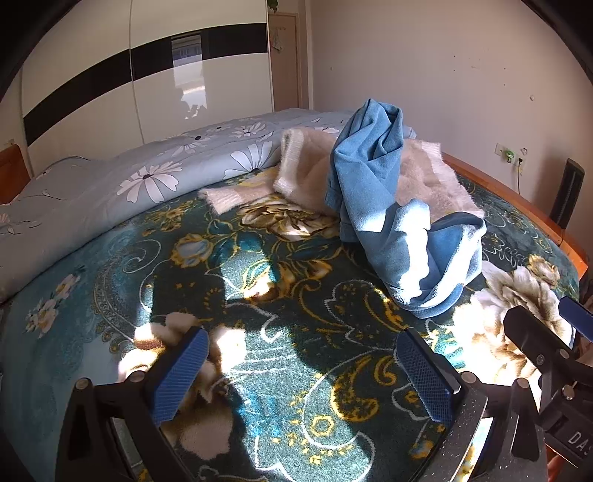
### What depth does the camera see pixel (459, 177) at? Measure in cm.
47.8 centimetres.

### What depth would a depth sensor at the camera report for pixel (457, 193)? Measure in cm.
36.9 centimetres.

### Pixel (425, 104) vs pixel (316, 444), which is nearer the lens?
Pixel (316, 444).

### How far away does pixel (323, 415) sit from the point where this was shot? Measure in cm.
14.6 centimetres.

